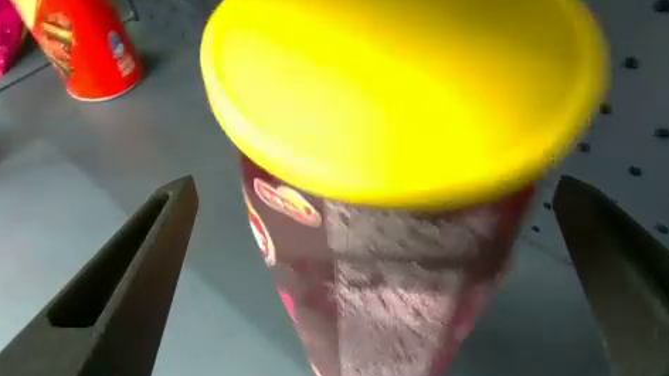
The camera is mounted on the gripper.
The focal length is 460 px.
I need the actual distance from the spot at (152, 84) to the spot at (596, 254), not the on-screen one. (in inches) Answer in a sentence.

Measured in 3D, the distance from the spot at (152, 84) to the spot at (596, 254) is 15.6 in.

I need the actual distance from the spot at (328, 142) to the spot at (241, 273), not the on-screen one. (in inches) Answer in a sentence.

Measured in 3D, the distance from the spot at (328, 142) to the spot at (241, 273) is 9.5 in.

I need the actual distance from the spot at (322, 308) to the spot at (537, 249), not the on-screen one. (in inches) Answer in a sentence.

Measured in 3D, the distance from the spot at (322, 308) to the spot at (537, 249) is 8.6 in.

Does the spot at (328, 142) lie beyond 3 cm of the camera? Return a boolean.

true

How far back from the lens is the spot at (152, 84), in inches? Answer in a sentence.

Measured from the camera, the spot at (152, 84) is 16.4 in away.

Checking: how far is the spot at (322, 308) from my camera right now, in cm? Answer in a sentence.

Looking through the camera, the spot at (322, 308) is about 11.3 cm away.

